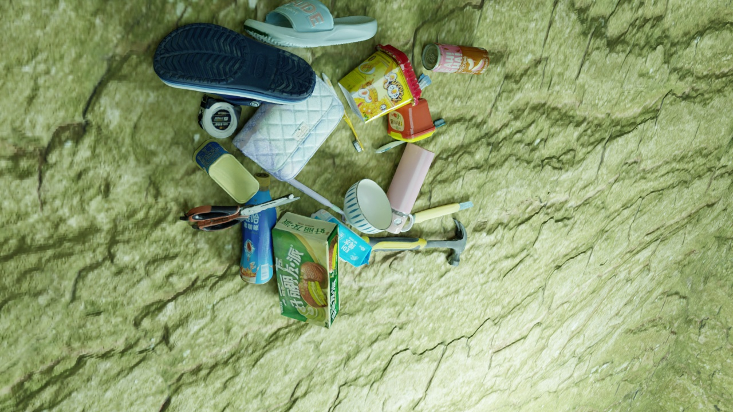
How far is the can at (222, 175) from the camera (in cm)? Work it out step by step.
Opposite edges: (201, 145), (253, 196)
Physical span across the view ≈ 12.7 cm
Span in pixels = √((253 - 201)² + (196 - 145)²) = 73 px
Focal length ≈ 530 px
Distance = focal length × physical span / span in pixels = 530 × 12.7 / 73 = 92.2 cm
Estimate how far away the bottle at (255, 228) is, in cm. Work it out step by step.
Opposite edges: (262, 172), (254, 283)
Physical span across the view ≈ 21.1 cm
Span in pixels = √((262 - 254)² + (283 - 172)²) = 111 px
Distance = focal length × physical span / span in pixels = 530 × 21.1 / 111 = 100.7 cm
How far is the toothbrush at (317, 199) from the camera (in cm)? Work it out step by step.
Opposite edges: (290, 179), (347, 218)
Physical span across the view ≈ 14.1 cm
Span in pixels = √((347 - 290)² + (218 - 179)²) = 69 px
Distance = focal length × physical span / span in pixels = 530 × 14.1 / 69 = 108.3 cm
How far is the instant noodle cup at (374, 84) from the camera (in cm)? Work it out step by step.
Opposite edges: (347, 101), (411, 66)
Physical span across the view ≈ 14.0 cm
Span in pixels = √((411 - 347)² + (101 - 66)²) = 73 px
Distance = focal length × physical span / span in pixels = 530 × 14.0 / 73 = 101.6 cm
